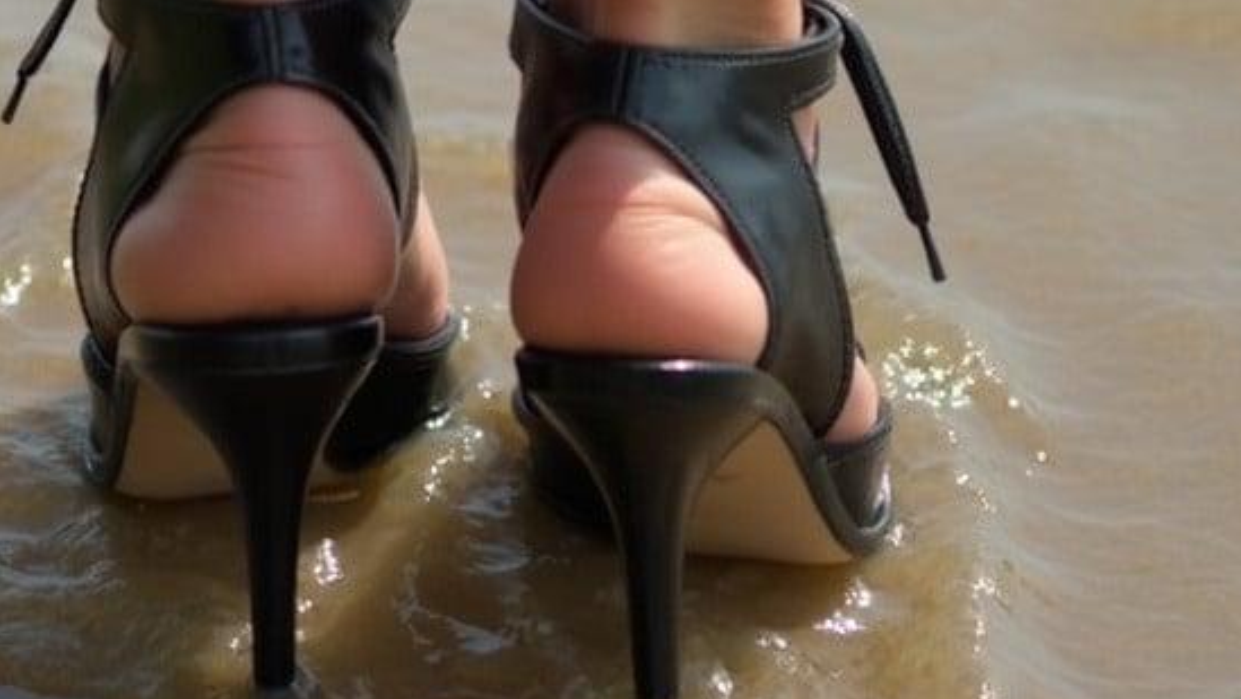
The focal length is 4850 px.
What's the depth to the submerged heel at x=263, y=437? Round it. about 113 centimetres
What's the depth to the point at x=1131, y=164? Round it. about 144 centimetres
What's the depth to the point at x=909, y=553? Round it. about 123 centimetres
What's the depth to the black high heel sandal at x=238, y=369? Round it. about 112 centimetres
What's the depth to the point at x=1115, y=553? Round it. about 125 centimetres
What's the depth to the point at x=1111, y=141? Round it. about 145 centimetres
